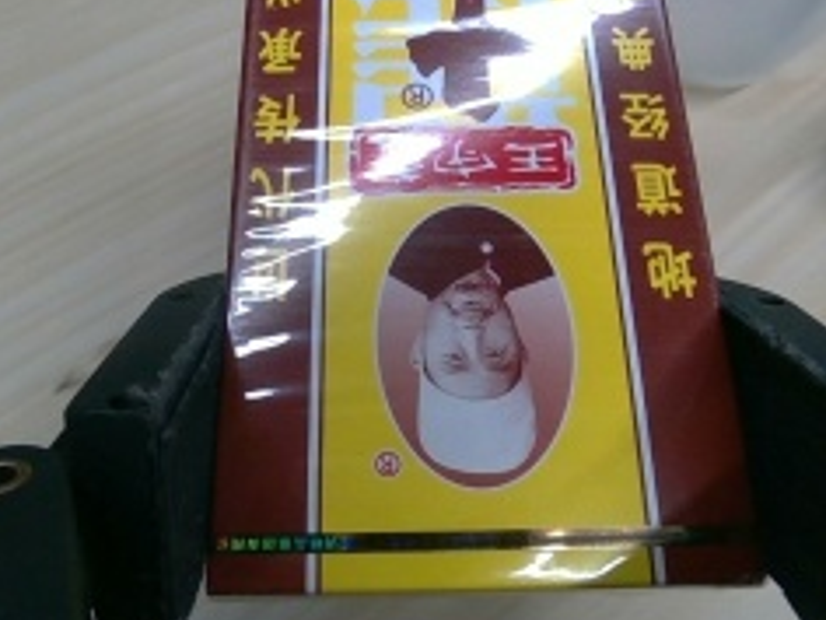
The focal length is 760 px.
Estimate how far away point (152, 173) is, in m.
0.20
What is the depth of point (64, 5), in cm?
23.5
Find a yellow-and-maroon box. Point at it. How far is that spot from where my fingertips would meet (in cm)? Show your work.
Where the fingertips would meet: at (464, 331), depth ≈ 11.4 cm
Yellow-and-maroon box: at (477, 425), depth ≈ 7.6 cm
Forward = object depth − fingertip depth = 7.6 − 11.4 = -3.8 cm
Right of the fingertips ≈ -0.2 cm
Down from the fingertips ≈ 0.7 cm
Total distance = √(forward² + right² + down²) = √((-3.8)² + (-0.2)² + 0.7²) = 3.9 cm
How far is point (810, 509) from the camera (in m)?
0.07
